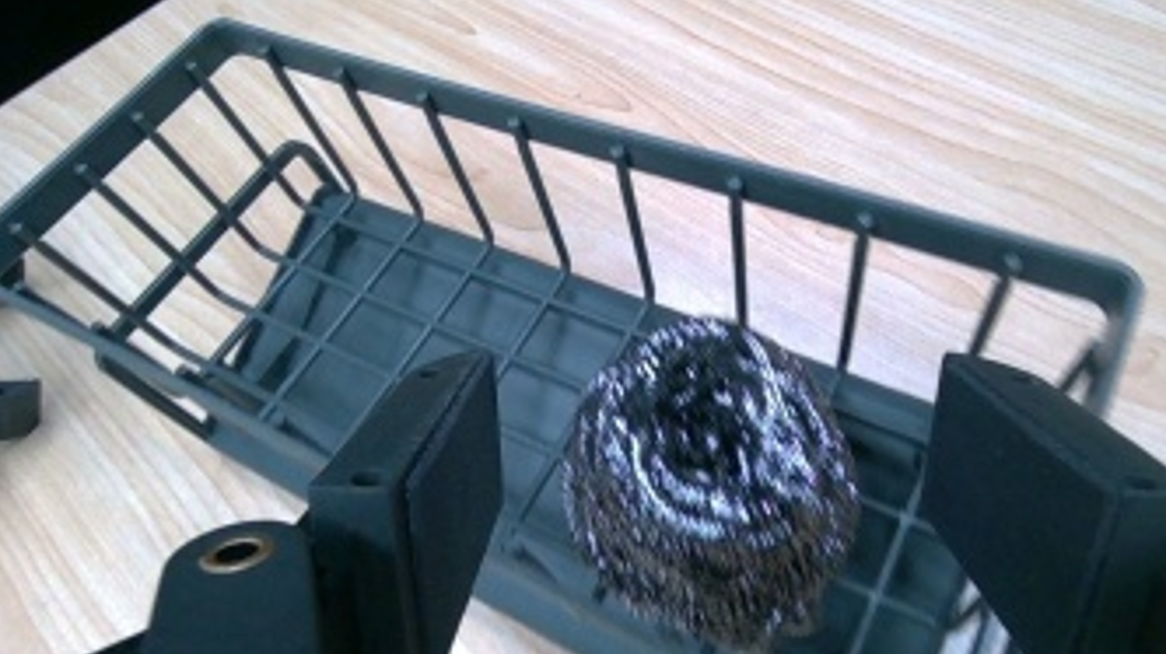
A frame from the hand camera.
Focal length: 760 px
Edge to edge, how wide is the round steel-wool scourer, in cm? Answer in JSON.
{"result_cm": 5.2}
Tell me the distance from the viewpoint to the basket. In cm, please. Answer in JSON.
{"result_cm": 24.6}
